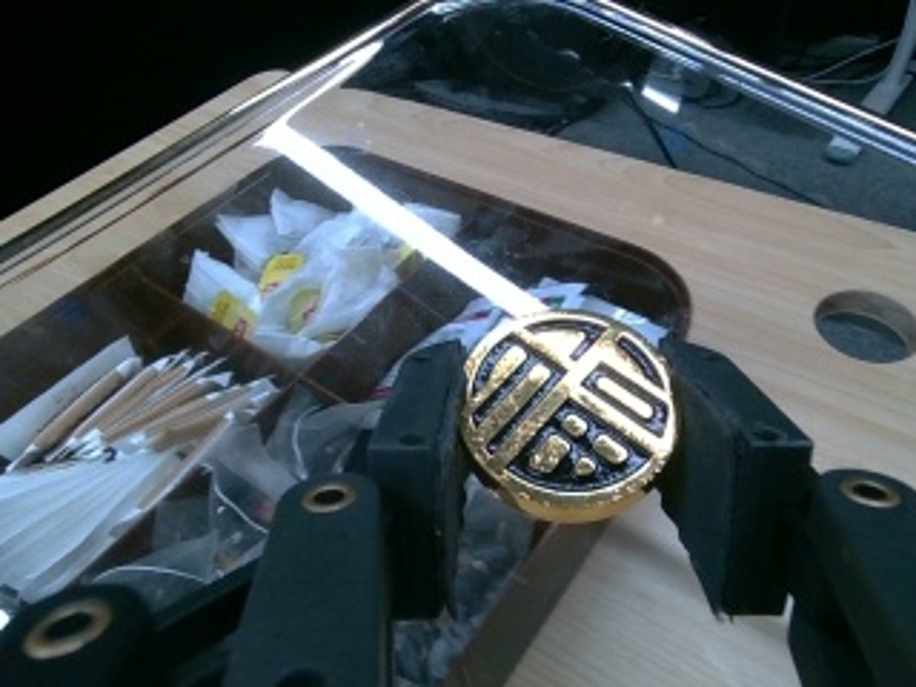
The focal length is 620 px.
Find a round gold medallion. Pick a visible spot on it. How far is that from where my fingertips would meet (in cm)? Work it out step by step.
Where the fingertips would meet: at (554, 391), depth ≈ 11.2 cm
Round gold medallion: at (568, 419), depth ≈ 9.1 cm
Ahead = object depth − fingertip depth = 9.1 − 11.2 = -2.1 cm
Right of the fingertips ≈ 0.0 cm
Down from the fingertips ≈ 0.3 cm
Distance = √(ahead² + right² + down²) = √((-2.1)² + 0.0² + 0.3²) = 2.1 cm
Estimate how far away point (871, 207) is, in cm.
136.5
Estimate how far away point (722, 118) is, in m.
1.66
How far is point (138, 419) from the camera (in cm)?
26.3
